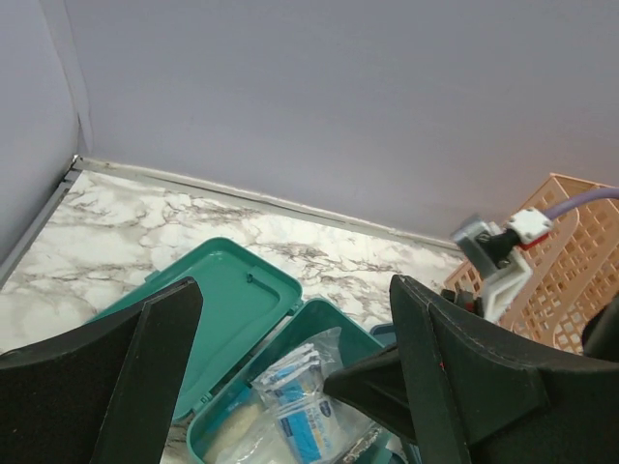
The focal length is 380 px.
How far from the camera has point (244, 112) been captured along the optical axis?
59.3 centimetres

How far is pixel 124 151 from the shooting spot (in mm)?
660

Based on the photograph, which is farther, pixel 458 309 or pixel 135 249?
pixel 135 249

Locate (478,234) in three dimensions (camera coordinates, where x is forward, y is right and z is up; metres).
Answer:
(0.239, 0.104, 0.002)

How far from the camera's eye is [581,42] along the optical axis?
0.492m

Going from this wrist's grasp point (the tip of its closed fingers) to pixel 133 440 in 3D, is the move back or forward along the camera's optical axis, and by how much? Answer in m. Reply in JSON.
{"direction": "back", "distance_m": 0.056}

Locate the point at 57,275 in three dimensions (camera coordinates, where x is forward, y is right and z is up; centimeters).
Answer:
(50.8, -34.6, -5.3)

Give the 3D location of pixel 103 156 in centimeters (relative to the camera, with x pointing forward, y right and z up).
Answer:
(66.8, -37.2, 14.4)

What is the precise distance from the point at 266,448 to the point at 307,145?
0.446 metres

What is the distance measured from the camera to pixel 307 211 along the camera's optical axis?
0.723 metres

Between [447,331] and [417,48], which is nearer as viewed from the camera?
[447,331]

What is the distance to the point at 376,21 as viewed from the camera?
1.592ft

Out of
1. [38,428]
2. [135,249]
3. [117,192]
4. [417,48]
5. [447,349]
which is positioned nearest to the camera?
[38,428]

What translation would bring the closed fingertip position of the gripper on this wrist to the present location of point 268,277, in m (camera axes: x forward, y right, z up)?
(0.341, -0.050, -0.034)

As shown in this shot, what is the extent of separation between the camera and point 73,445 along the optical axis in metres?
0.070

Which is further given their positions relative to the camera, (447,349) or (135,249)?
(135,249)

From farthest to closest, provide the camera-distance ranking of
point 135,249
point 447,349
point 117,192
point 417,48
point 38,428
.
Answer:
point 117,192
point 135,249
point 417,48
point 447,349
point 38,428

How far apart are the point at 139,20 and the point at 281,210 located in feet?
1.184

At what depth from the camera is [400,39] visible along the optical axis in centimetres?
50.0

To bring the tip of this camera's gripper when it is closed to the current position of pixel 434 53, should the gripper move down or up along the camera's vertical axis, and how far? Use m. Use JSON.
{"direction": "up", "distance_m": 0.268}

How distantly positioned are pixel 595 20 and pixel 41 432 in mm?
649

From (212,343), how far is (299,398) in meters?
0.162

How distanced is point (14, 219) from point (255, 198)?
364 mm

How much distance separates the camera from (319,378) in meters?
0.299

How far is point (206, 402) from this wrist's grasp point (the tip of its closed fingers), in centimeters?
25.4

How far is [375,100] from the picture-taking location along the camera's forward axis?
1.860 ft

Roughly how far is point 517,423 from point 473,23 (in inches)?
21.56
